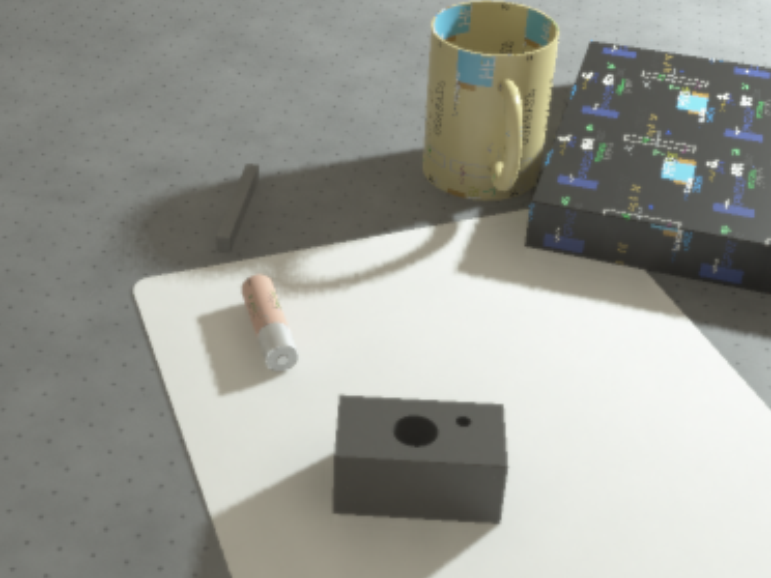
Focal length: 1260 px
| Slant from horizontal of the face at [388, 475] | 90° |
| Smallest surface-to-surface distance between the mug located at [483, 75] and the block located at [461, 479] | 19.7 centimetres |
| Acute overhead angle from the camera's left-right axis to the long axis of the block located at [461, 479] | 2° |
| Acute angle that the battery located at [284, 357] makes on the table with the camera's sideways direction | 73° |
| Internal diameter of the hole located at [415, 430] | 2.1 centimetres |
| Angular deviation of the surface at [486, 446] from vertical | 90° |
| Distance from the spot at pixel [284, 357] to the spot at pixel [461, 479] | 13.4 centimetres |
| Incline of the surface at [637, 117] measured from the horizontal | 0° |
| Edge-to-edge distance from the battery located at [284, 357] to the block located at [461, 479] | 6.4 centimetres |
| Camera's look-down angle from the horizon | 37° |
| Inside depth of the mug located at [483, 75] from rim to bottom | 9.4 centimetres |
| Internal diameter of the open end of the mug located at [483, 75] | 7.6 centimetres |
